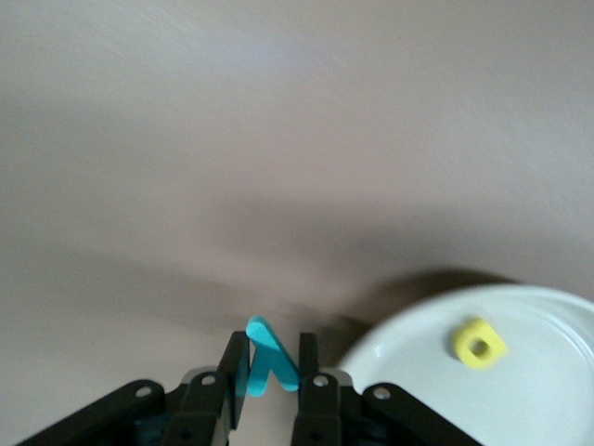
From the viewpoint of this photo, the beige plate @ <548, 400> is 22 centimetres away.
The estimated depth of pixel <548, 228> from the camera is 20 centimetres.
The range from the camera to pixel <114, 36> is 17 centimetres.
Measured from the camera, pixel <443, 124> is 18 centimetres away.
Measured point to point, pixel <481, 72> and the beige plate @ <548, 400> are 20 centimetres apart.
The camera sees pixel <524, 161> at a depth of 19 centimetres.
